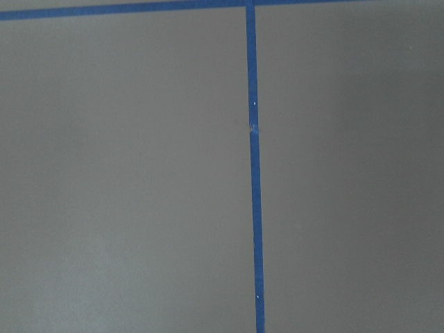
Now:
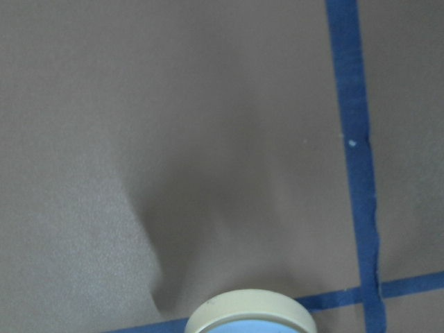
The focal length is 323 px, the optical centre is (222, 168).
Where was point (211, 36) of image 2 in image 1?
[219, 251]
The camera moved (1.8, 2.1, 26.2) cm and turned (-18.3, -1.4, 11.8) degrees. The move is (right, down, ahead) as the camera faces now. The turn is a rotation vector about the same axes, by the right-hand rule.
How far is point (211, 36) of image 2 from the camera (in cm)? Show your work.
Same point in image 1: (219, 251)
Lens distortion: small
Corrected for the turn = (219, 251) rotated by (18.3, 1.4, -11.8) degrees = (233, 145)
Parallax in y = 145 - 36 = 109 px
Pixels from centre = 145 - 168 = -23 px
Depth = (focal length * move down - pixels from centre * move ahead) / parallax = (323 * 2.1 - (-23) * 26.2) / 109 = (678.3 - (-602.6)) / 109 = 1280.9 / 109 = 11.8 cm
